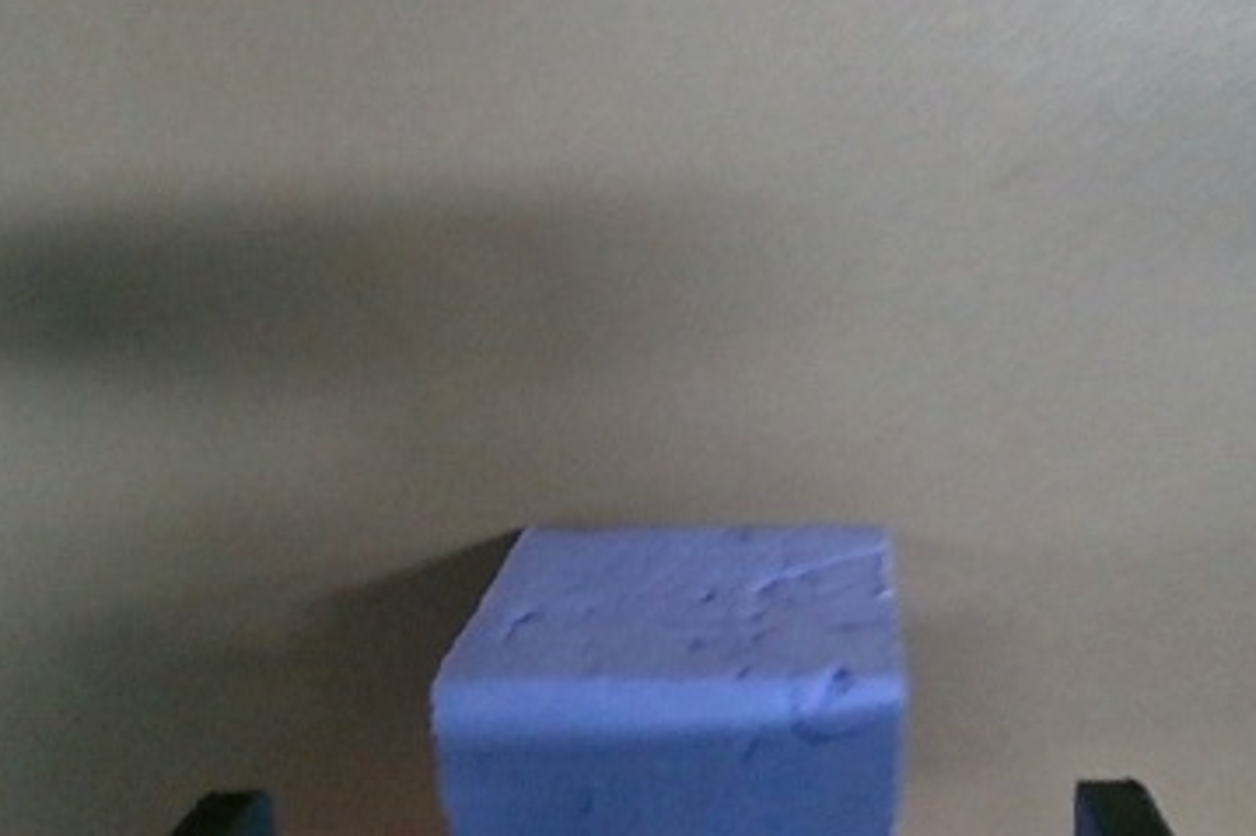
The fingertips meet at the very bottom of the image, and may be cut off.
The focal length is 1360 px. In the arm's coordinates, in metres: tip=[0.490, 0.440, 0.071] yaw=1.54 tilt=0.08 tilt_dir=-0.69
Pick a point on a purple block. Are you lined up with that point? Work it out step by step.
Purple block: at (666, 795)
Where the gripper would land: (687, 771)
Gap right in the image: about -0.003 m
Gap up in the image: about -0.003 m
Image right, in the arm's axes = (cos(yaw), sin(yaw)) = (cos(1.54), sin(1.54)) = (0.031, 1.000)
Image up, in the arm's axes = (-sin(yaw), cos(yaw)) = (-1.000, 0.031)
Move = gap right * image right + gap up * image up = -0.003 * (0.031, 1.000) + (-0.003) * (-1.000, 0.031) = (0.003, -0.003) m
New position = tip + move = (0.490, 0.440) + (0.003, -0.003) = (0.493, 0.437) m
Length of the move = sqrt(0.003^2 + (-0.003)^2) = 0.004 m
Lined up (within 0.02 m)? 0.004 < 0.02, so yes
